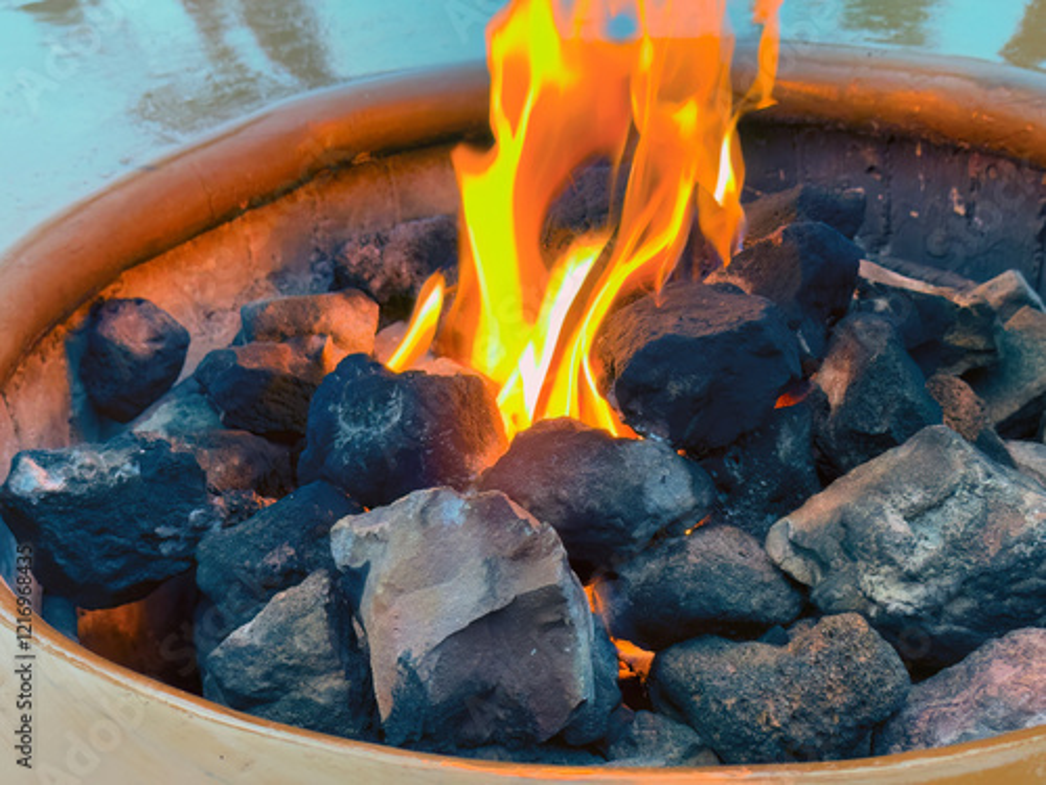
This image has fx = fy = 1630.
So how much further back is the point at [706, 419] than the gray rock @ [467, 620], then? 11.5 centimetres.
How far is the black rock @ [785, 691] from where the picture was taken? 67.8 centimetres.
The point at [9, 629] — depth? 65.7 centimetres.
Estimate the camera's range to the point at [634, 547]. 74.7 centimetres.
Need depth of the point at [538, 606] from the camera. 67.1 centimetres.
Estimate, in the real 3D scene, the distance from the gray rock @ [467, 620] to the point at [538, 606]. 3.0 centimetres.
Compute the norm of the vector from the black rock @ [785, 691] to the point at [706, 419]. 15.3 centimetres.
